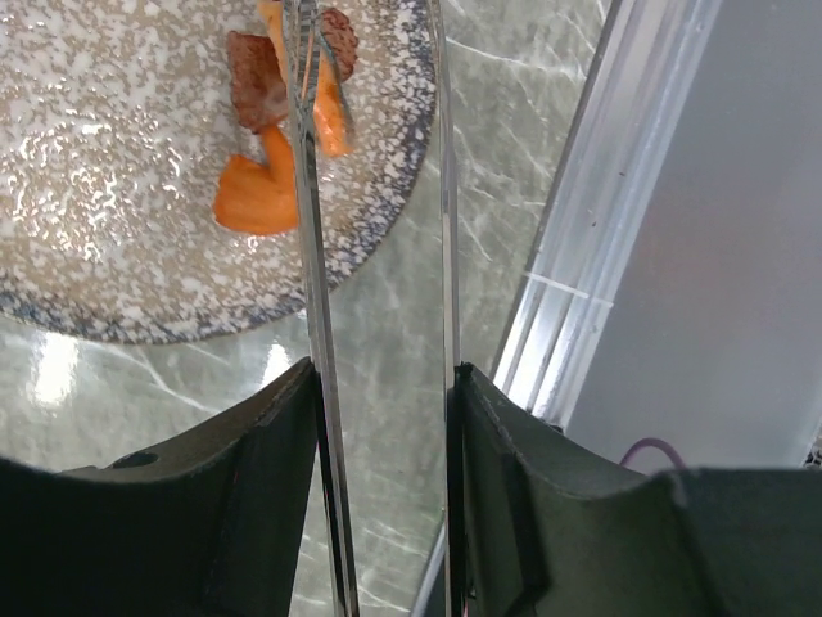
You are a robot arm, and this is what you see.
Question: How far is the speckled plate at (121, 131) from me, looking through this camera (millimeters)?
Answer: approximately 239 millimeters

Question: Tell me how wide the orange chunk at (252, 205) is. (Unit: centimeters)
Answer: approximately 3.9 centimeters

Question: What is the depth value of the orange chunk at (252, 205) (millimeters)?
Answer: approximately 254 millimeters

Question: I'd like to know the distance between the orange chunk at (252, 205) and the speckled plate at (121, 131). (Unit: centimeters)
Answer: approximately 6.9 centimeters

